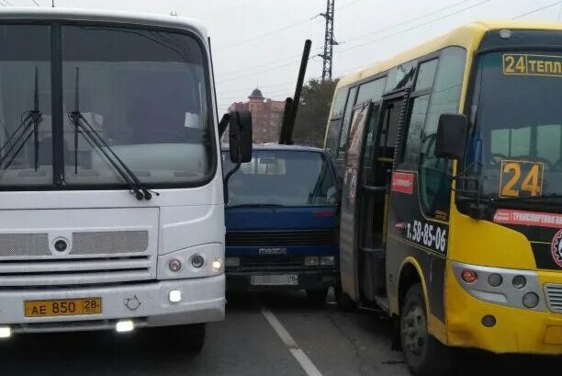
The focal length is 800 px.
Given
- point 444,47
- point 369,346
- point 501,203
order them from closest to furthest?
point 501,203 < point 444,47 < point 369,346

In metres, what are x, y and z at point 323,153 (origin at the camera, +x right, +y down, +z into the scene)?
(0.57, -0.46, 10.75)

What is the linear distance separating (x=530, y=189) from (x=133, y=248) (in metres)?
2.91

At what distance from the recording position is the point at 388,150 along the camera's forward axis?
812 centimetres

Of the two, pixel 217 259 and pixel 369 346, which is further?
pixel 369 346

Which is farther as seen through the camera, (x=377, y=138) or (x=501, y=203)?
(x=377, y=138)

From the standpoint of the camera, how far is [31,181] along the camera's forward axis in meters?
5.95

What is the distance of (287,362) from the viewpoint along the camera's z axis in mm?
7138

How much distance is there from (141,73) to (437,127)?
2.33m

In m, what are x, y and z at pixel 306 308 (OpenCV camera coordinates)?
(0.33, 1.55, 10.24)

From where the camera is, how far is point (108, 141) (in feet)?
20.2

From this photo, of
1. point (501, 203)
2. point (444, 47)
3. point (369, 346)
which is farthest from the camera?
point (369, 346)

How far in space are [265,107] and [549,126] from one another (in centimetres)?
5159

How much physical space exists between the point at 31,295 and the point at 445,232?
10.0ft

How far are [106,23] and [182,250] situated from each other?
6.10ft

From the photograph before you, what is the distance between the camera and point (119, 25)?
6370 mm

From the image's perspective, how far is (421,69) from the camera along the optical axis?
7343 millimetres

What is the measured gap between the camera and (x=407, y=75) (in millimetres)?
7810

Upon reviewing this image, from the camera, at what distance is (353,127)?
9818 millimetres

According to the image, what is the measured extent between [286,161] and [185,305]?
459 centimetres

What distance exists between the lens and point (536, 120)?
223 inches

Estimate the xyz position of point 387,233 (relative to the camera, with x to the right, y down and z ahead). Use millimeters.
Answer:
(1022, 443, 7691)

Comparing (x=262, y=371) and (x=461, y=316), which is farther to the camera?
(x=262, y=371)
